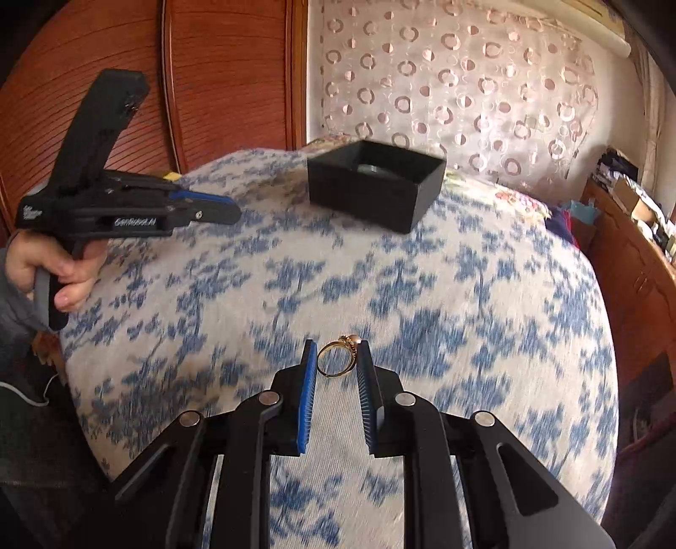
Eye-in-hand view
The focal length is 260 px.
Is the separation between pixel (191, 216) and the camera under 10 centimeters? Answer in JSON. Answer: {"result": false}
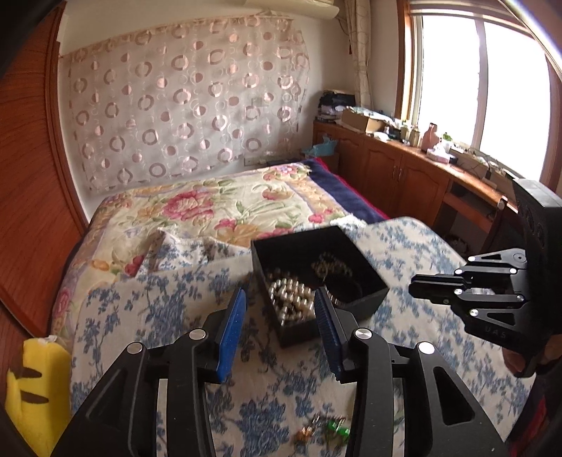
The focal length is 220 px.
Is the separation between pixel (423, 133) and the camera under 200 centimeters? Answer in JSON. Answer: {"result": true}
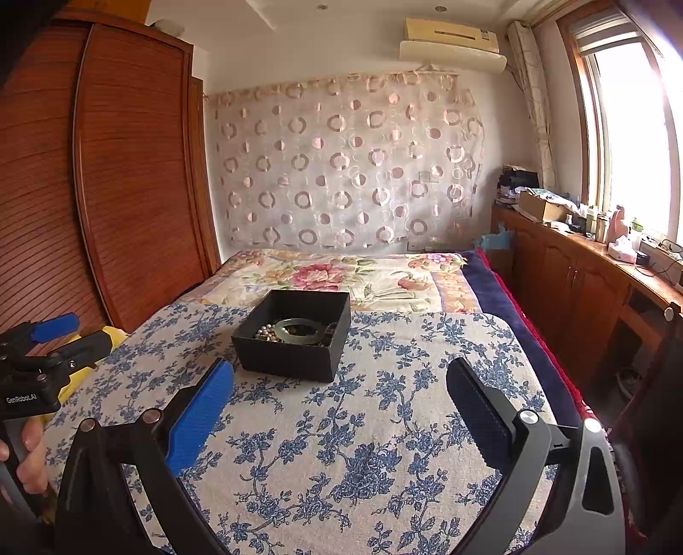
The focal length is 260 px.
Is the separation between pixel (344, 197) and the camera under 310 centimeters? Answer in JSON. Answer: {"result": true}
